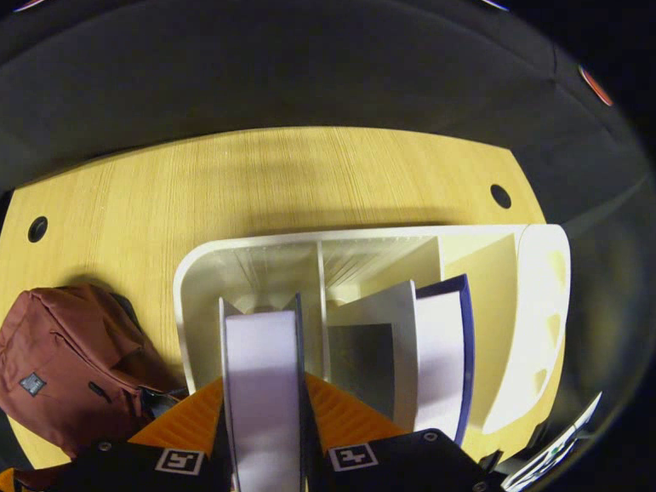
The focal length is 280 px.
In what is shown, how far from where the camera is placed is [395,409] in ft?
0.333

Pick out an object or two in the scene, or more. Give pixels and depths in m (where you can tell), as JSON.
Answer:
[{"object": "table", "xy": [237, 183], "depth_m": 0.369}, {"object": "blue cover", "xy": [438, 354], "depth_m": 0.095}, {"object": "bookshelf", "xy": [254, 247]}, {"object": "schoolbag", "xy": [67, 363], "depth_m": 0.174}]

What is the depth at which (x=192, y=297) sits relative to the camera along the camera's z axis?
0.166 m

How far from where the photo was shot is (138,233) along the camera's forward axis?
326 millimetres

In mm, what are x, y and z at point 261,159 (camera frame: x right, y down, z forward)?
(-92, -148, 383)

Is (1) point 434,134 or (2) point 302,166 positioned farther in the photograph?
(1) point 434,134

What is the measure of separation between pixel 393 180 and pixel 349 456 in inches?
15.65

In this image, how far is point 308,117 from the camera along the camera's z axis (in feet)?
1.144

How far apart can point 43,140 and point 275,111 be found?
33.6 cm

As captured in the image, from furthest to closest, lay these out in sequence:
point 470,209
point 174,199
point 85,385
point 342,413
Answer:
point 470,209 > point 174,199 > point 85,385 > point 342,413

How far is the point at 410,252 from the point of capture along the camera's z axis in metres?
0.202

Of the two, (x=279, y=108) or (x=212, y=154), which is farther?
(x=212, y=154)

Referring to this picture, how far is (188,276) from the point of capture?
0.506 ft

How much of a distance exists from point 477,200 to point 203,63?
456 millimetres

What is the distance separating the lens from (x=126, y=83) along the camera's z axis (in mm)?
179

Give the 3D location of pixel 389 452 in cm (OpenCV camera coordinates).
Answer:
(2.6, 7.1, 6.2)

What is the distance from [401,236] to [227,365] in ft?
0.415

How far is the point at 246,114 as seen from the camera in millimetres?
312
